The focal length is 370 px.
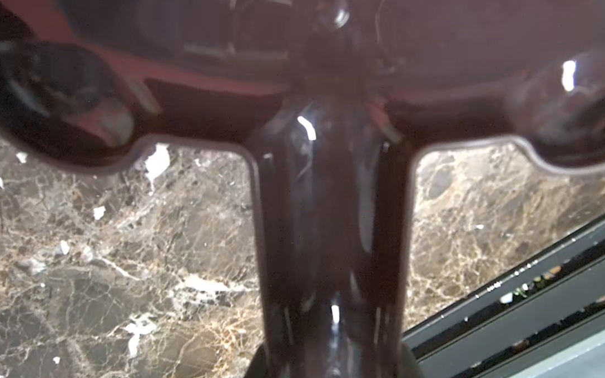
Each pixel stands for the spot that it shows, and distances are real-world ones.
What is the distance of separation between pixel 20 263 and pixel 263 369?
0.160m

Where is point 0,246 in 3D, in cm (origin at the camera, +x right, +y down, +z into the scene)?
(-13.1, 2.2, 18.0)

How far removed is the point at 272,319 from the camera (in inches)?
3.10

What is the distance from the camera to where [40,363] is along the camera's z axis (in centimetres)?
21.8

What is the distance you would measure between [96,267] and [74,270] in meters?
0.011

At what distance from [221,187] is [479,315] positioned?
134 mm

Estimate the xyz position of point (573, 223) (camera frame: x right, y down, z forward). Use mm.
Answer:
(115, 14, 151)

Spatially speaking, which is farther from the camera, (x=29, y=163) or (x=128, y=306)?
(x=128, y=306)

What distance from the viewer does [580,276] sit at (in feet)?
0.538

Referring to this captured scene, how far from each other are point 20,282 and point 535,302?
0.240 metres

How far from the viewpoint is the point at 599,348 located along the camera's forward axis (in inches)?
7.12

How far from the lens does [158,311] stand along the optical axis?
19.2 cm

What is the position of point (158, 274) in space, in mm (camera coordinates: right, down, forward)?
(-64, 35, 181)

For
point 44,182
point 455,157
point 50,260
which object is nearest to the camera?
point 455,157

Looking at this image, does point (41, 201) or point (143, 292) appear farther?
point (143, 292)

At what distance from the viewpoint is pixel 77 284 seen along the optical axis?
18.7 cm

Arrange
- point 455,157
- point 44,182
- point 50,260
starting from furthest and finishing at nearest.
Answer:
point 50,260 > point 44,182 > point 455,157

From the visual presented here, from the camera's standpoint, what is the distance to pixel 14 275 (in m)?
0.188

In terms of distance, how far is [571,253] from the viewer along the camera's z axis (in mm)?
159

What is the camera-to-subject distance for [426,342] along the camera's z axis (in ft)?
0.631

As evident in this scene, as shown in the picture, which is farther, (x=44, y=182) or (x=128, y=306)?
(x=128, y=306)

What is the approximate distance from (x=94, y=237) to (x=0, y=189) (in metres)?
0.039
